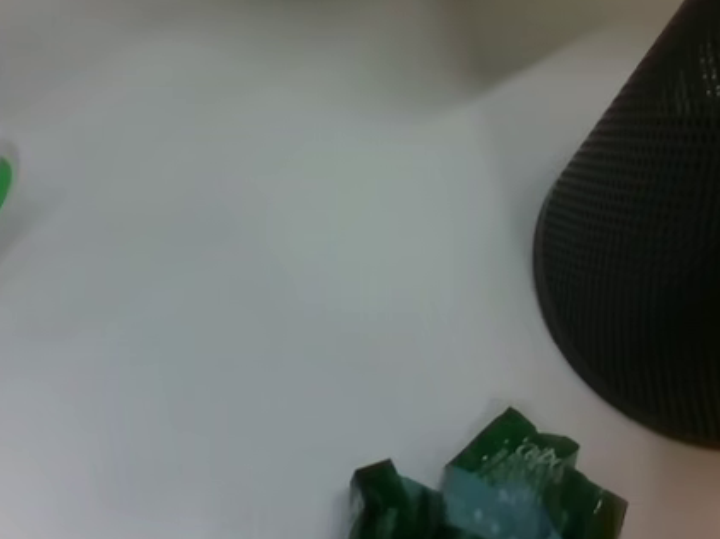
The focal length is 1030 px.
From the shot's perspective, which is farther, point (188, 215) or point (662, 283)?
point (188, 215)

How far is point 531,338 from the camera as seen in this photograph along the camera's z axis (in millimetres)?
229

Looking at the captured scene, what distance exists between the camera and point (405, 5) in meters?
0.257

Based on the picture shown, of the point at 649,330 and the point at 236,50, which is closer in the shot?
the point at 649,330

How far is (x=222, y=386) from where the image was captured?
215 millimetres

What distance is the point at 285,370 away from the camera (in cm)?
21.8

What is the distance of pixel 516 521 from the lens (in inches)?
7.85

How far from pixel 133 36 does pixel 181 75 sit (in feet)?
0.051

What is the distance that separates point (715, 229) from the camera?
16.3cm

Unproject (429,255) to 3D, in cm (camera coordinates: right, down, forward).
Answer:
(1.6, -0.3, 23.3)

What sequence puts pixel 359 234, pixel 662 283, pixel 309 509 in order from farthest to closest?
pixel 359 234
pixel 309 509
pixel 662 283

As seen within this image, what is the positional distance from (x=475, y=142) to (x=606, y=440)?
0.075 meters

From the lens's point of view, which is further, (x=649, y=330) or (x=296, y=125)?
(x=296, y=125)

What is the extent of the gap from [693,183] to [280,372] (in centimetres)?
9.4

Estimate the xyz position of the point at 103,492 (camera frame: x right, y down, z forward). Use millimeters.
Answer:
(-51, 44, 204)

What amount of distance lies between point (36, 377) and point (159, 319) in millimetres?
28

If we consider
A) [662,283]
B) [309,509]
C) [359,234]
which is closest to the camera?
[662,283]

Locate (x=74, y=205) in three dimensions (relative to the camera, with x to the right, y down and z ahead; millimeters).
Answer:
(-63, -14, 225)

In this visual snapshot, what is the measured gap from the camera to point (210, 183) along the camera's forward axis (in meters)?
0.232

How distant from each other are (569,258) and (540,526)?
2.14 inches

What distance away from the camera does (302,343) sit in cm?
22.1

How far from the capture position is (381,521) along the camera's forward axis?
0.199 m

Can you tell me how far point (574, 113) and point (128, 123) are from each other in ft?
0.348
